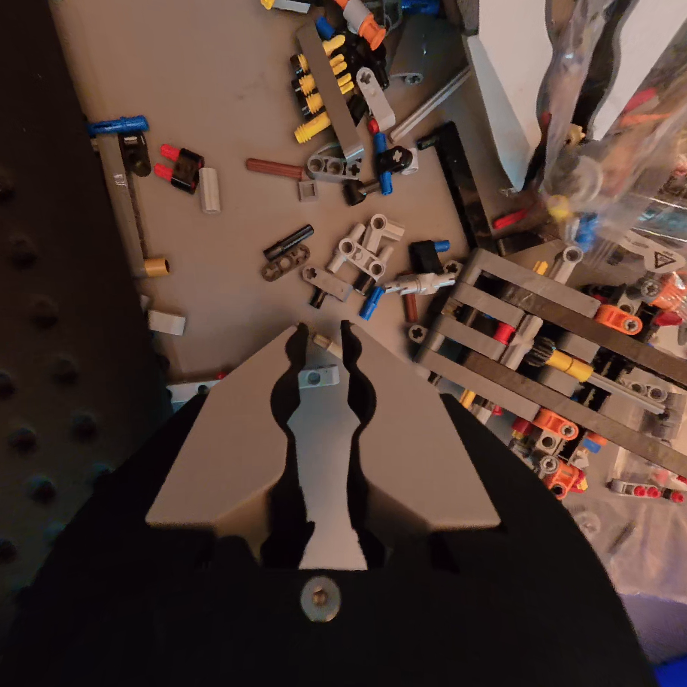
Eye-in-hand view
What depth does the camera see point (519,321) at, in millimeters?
The camera is 151 millimeters from point (519,321).
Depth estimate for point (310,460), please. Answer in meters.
Depth: 0.166 meters.
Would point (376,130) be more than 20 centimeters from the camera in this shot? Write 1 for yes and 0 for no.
0
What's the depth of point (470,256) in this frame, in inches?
Maybe 6.1 inches.
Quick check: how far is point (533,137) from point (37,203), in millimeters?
That's roughly 179 millimeters.
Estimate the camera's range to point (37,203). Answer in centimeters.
The camera is 11.7 centimeters from point (37,203).
